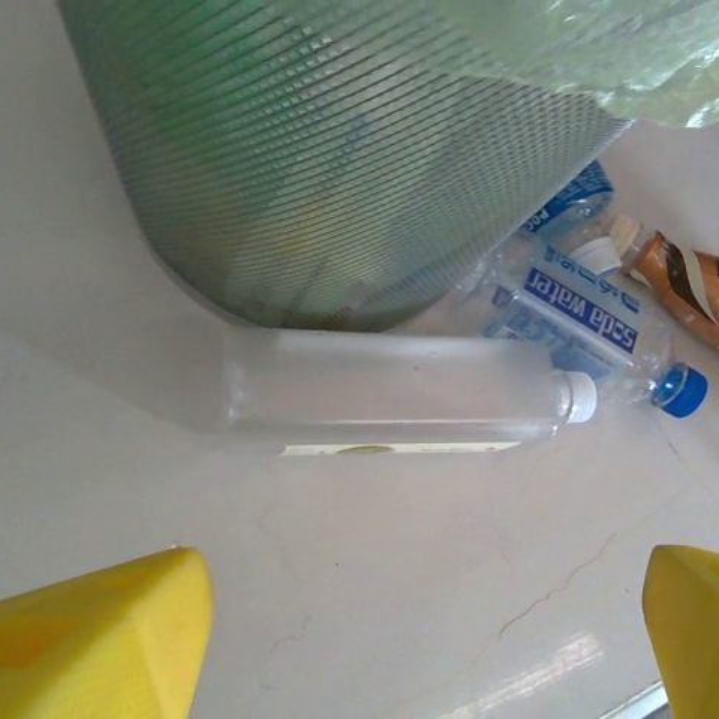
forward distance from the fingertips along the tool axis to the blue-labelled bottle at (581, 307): 24.5 cm
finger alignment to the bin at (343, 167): left 2.4 cm and up 4.8 cm
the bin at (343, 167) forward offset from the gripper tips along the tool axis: 11.2 cm
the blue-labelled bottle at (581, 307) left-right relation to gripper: right
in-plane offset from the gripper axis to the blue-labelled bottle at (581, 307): right 9.0 cm and down 4.7 cm
